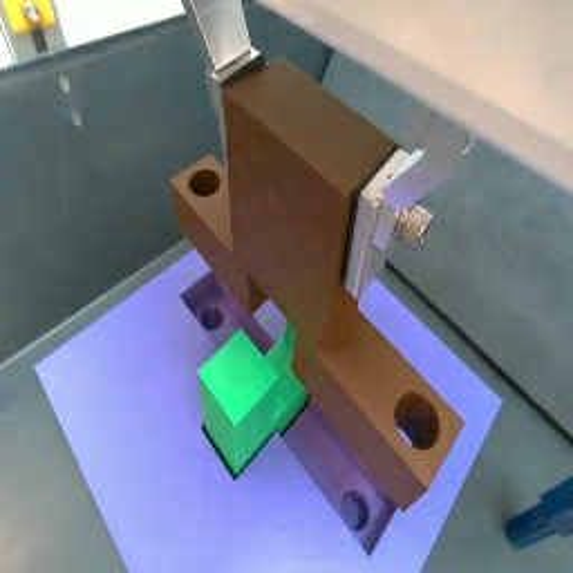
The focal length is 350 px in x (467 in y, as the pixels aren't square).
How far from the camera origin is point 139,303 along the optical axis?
0.857 ft

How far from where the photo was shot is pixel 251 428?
18.7 cm

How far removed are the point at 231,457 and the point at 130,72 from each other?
24.0 cm

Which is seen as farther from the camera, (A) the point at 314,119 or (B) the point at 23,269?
(B) the point at 23,269

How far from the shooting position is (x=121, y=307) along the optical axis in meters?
0.258

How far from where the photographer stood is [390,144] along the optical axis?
11.5 cm

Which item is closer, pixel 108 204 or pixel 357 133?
pixel 357 133

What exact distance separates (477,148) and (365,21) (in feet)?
1.038

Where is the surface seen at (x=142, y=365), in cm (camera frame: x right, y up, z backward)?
(-9.4, -4.1, -23.6)

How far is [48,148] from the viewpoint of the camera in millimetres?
263

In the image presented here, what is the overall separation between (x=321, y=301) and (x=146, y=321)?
0.164 metres

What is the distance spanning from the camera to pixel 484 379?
322 mm

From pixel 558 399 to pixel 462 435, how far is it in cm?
13.4

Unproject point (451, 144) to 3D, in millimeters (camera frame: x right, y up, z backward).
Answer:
(43, 26, -86)

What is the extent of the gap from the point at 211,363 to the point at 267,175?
8.6cm

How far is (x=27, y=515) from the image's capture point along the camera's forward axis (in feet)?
0.765

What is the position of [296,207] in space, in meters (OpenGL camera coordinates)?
(0.006, 0.021, -0.123)

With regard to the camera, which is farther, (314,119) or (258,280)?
(258,280)

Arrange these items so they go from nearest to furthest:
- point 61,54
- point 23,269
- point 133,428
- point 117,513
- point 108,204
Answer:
1. point 117,513
2. point 133,428
3. point 61,54
4. point 23,269
5. point 108,204

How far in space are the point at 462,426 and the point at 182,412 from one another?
6.31 inches

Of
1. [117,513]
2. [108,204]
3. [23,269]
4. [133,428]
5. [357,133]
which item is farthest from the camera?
[108,204]

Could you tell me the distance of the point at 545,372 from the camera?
303mm

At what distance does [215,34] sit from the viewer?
12.7 cm
